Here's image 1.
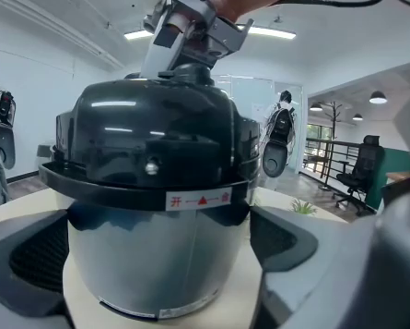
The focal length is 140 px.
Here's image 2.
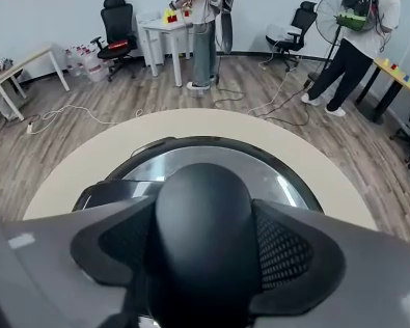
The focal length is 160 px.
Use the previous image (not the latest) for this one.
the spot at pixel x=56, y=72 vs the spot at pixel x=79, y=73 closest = The spot at pixel x=56, y=72.
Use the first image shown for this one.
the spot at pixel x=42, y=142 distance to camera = 141 centimetres.
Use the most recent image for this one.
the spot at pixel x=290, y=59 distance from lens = 227 centimetres.
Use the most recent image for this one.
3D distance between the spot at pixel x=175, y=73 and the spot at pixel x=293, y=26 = 218 centimetres.
